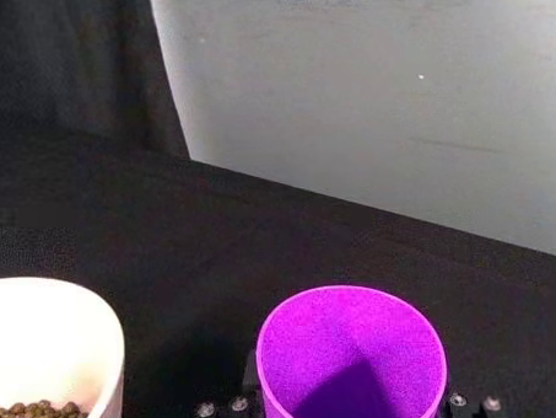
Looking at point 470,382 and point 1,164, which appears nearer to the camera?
point 470,382

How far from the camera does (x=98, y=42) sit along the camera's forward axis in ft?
2.67

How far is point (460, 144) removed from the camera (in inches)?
25.25

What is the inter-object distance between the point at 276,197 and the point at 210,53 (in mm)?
496

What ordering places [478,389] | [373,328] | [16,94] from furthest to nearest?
[16,94] → [478,389] → [373,328]

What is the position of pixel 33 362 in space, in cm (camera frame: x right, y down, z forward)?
(-11.4, 7.1, 23.6)

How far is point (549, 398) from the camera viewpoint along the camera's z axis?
234mm

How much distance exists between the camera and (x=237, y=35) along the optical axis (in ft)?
2.60

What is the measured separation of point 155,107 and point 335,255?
1.866 ft

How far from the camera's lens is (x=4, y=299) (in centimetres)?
23.1

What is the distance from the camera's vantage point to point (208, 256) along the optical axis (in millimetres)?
369

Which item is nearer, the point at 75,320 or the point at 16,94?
the point at 75,320

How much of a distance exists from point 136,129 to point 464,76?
1.806ft

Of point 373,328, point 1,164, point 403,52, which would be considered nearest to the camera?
point 373,328

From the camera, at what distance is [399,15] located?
0.61 m

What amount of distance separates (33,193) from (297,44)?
0.43 metres

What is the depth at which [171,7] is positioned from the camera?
2.813ft

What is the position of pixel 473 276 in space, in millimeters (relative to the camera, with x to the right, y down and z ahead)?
(130, 45, 316)

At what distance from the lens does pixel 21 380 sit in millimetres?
238

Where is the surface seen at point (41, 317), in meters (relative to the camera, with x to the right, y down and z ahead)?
(-0.108, 0.050, 0.231)

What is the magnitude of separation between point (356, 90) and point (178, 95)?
389 millimetres

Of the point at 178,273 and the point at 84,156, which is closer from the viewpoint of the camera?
the point at 178,273

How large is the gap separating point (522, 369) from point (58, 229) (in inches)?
14.61
